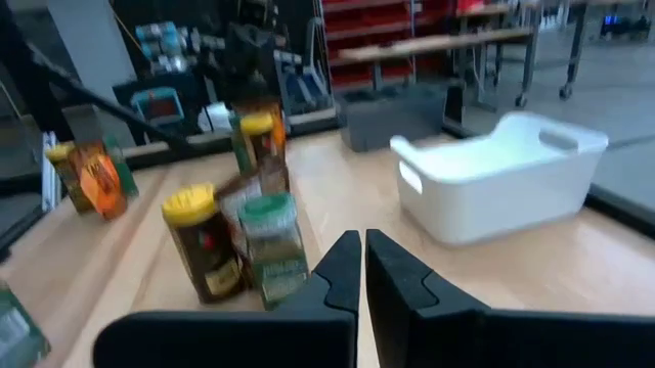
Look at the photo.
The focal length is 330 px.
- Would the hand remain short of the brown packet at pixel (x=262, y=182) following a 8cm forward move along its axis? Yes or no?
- yes
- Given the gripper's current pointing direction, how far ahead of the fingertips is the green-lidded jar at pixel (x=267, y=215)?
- 11.9cm
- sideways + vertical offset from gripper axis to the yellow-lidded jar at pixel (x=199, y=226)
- 11.8cm to the left / 7.2cm down
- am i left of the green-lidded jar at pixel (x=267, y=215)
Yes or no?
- no
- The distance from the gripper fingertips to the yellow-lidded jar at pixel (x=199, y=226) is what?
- 20.2cm
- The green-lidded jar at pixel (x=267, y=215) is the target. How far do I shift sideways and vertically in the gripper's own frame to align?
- 5.5cm to the left / 4.8cm down
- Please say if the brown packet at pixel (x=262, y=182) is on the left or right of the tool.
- left
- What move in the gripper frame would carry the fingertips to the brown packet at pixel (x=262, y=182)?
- 7.0cm to the left / 4.5cm down / 17.9cm forward
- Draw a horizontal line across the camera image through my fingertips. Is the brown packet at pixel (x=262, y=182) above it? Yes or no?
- yes
